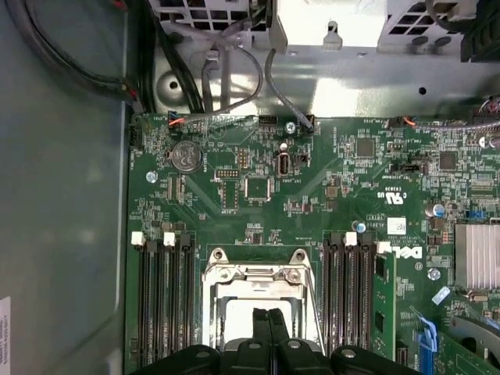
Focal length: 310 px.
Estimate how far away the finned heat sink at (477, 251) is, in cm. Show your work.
Physical size ≈ 4.2 cm
Endpoints: (477, 224), (477, 289)
Size in pixels = 289 - 224 = 65 px
Depth = focal length · physical size / size in pixels = 310 · 4.2 / 65 = 20.0 cm
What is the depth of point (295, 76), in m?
0.228
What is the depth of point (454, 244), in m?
0.212
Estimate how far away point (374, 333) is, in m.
0.202
